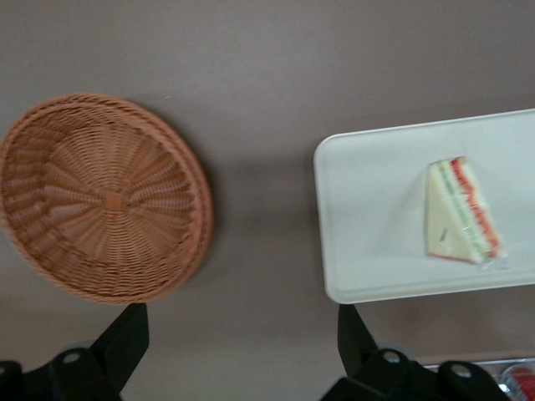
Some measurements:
(1) Say which is nearer to the lens: the sandwich seen at [463, 213] or the reddish-brown wicker basket seen at [101, 195]. Tell me briefly.
Solution: The sandwich, it seems.
(2) I want to know how far the cream tray seen at [367, 216] is from the camera. Tell me briefly.
Solution: Around 47.7 centimetres.
(3) Give me a length estimate for the sandwich seen at [463, 213]. Tell me briefly.
Solution: 14.0 centimetres.
(4) What's the length of the vector from the cream tray seen at [367, 216] to the reddish-brown wicker basket seen at [101, 195]? Answer in a sentence.
Solution: My estimate is 39.0 centimetres.
